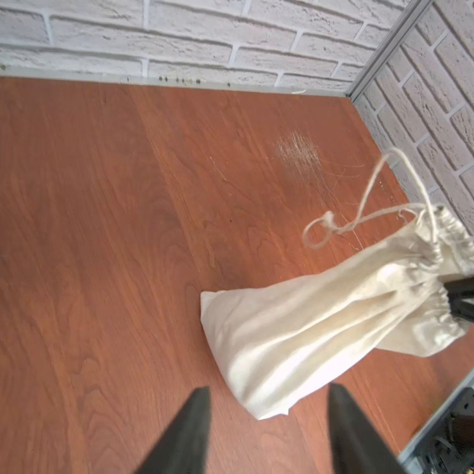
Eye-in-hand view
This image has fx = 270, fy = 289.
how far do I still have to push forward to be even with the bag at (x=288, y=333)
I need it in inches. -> 3.4 in
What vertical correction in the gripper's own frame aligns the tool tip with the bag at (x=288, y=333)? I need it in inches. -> Down: 2.3 in
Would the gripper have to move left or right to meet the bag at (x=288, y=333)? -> Right
